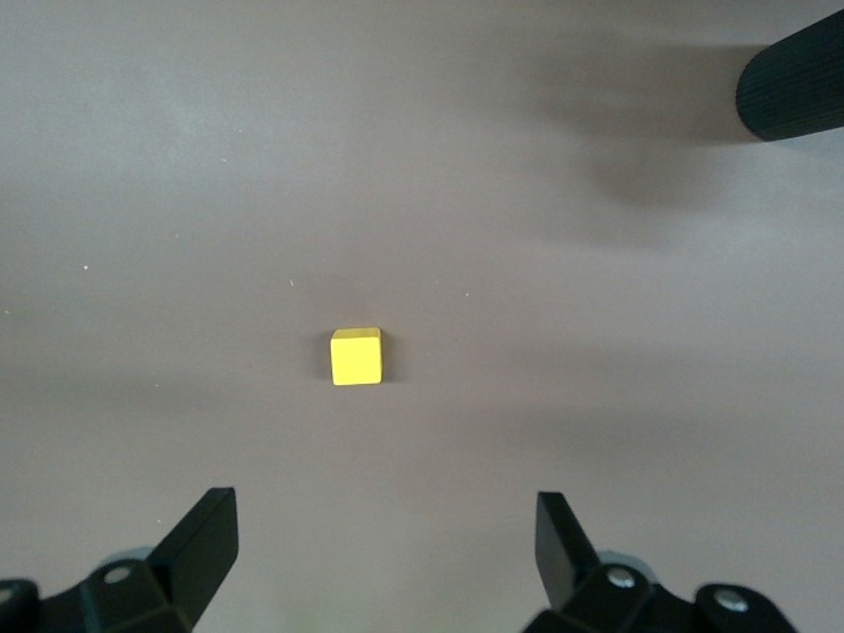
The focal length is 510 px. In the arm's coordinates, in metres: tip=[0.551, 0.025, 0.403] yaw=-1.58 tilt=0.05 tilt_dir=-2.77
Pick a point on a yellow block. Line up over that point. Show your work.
Yellow block: at (356, 346)
Where the gripper would land: (404, 313)
Error right in the picture: about -0.048 m
Error up in the picture: about -0.025 m
Picture right, in the arm's axes = (cos(yaw), sin(yaw)) = (cos(-1.58), sin(-1.58)) = (-0.009, -1.000)
Picture up, in the arm's axes = (-sin(yaw), cos(yaw)) = (1.000, -0.009)
Move = error right * picture right + error up * picture up = -0.048 * (-0.009, -1.000) + (-0.025) * (1.000, -0.009) = (-0.025, 0.048) m
Goal = tip + move = (0.551, 0.025) + (-0.025, 0.048) = (0.526, 0.073) m
Distance to move = sqrt((-0.025)^2 + 0.048^2) = 0.054 m
Already lined up (within 0.02 m)? 0.054 >= 0.02, so no
